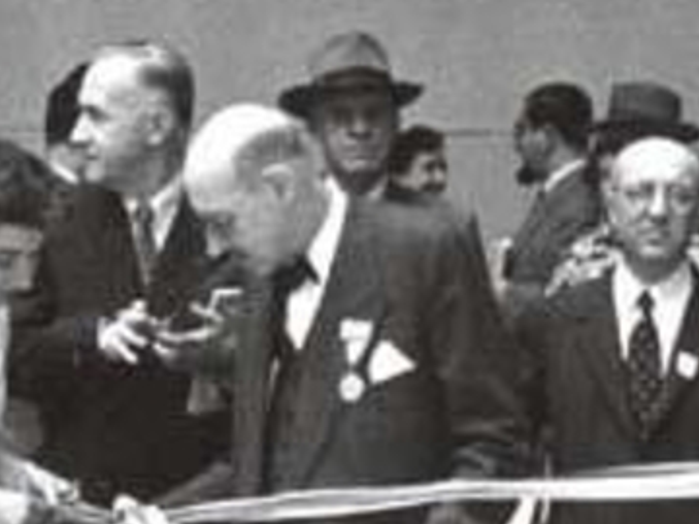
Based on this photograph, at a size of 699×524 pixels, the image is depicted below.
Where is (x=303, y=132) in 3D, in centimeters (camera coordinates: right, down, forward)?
(-9, -27, 623)

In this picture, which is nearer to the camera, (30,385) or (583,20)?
(30,385)

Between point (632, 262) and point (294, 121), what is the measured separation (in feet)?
4.02

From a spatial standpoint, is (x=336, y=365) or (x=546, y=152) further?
(x=546, y=152)

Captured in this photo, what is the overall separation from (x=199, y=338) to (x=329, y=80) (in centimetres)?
174

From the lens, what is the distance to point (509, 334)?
21.6ft

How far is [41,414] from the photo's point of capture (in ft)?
23.6

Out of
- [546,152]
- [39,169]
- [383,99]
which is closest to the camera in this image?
[39,169]

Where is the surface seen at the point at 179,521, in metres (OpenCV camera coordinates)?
(-0.34, 0.52, 6.06)

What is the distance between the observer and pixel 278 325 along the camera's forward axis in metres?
6.23

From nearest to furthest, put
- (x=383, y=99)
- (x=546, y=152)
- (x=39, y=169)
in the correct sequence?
1. (x=39, y=169)
2. (x=383, y=99)
3. (x=546, y=152)

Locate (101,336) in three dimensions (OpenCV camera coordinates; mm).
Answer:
(-564, 170, 6822)

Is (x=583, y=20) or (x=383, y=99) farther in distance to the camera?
(x=583, y=20)

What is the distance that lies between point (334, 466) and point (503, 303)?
245 centimetres

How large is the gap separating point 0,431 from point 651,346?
158 centimetres

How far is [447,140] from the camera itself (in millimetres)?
12088

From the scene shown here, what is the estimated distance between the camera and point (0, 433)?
21.4 feet

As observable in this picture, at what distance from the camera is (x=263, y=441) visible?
20.5 feet

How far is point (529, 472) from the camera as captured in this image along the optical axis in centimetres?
635

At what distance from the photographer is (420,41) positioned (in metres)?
12.1

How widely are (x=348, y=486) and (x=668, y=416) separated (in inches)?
44.8

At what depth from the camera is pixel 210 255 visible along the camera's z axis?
23.5ft

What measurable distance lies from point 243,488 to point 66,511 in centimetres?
38
